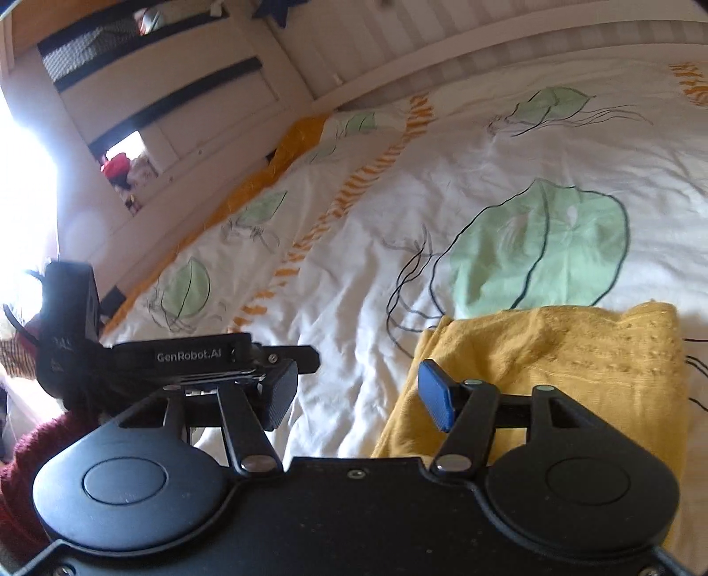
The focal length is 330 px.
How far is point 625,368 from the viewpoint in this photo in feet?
0.484

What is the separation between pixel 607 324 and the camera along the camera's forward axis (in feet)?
0.593

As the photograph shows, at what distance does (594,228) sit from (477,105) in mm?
692

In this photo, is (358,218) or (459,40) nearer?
(358,218)

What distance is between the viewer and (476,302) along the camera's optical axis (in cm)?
31.3

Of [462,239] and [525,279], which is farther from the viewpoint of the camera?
[462,239]

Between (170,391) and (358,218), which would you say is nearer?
(170,391)

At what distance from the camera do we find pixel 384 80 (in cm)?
97.6

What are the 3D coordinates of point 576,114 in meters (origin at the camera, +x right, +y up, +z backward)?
(0.433, 0.349, -0.482)

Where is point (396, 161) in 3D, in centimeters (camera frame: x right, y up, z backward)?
(9.2, 31.3, -75.7)

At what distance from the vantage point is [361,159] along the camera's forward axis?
83.2cm

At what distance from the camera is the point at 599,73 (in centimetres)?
53.3

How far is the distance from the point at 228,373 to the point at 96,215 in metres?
0.876

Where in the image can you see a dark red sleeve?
(27, 457)

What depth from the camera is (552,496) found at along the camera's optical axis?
4.2 cm

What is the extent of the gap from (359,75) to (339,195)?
0.621m

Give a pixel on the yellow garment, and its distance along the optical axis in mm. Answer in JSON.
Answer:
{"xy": [575, 355], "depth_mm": 181}

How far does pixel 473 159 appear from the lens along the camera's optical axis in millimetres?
566

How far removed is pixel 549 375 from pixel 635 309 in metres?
0.081
